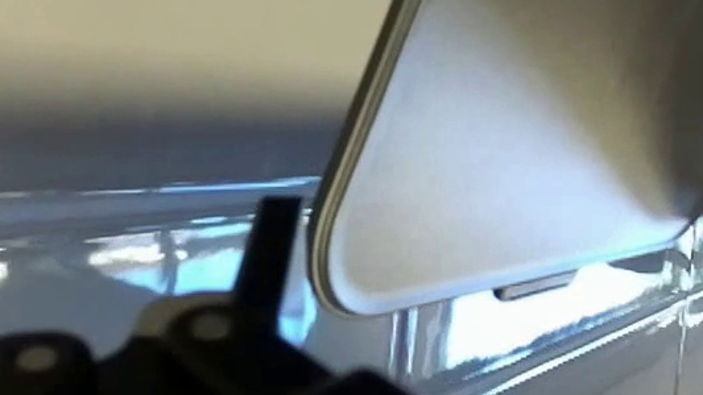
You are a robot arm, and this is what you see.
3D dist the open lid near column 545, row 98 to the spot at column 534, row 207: 3.6 centimeters
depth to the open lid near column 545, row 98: 24.0 centimeters
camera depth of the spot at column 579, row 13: 23.1 centimeters
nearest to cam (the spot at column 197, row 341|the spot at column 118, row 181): The spot at column 197, row 341
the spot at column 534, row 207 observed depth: 26.3 centimeters
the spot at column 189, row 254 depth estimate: 31.4 centimeters
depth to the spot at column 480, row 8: 20.2 centimeters
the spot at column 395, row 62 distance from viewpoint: 19.2 centimeters
